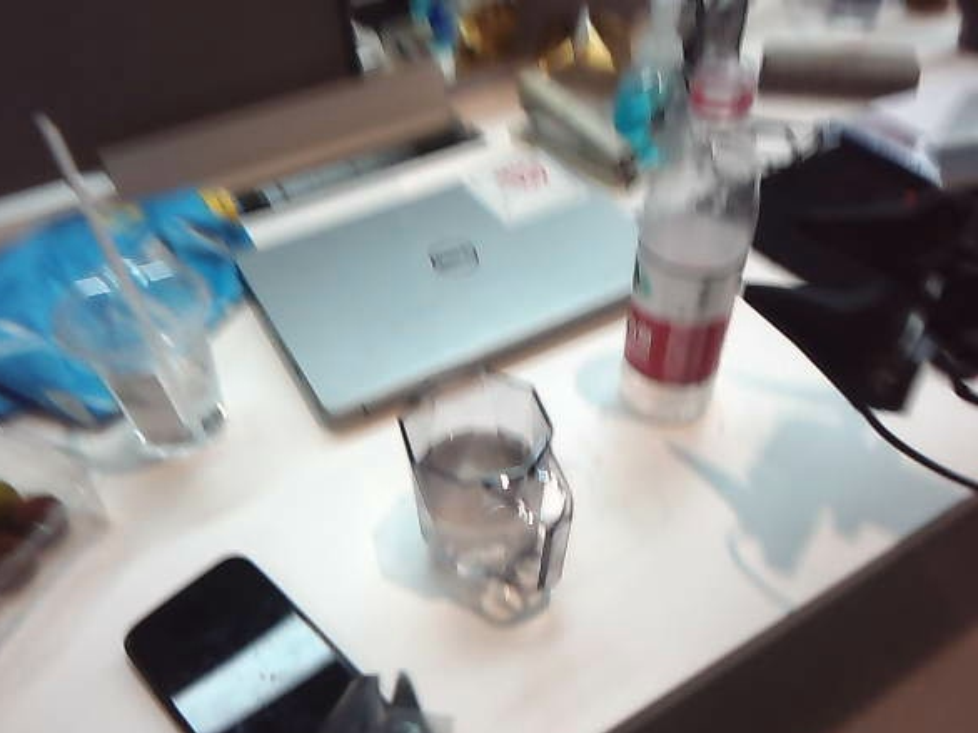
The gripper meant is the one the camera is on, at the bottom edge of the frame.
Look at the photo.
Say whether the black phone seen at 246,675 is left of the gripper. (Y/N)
Y.

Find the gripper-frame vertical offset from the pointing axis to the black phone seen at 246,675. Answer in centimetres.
The gripper should go 24.5 centimetres down.

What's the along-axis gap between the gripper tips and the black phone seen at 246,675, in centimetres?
About 21.9 centimetres, forward only.

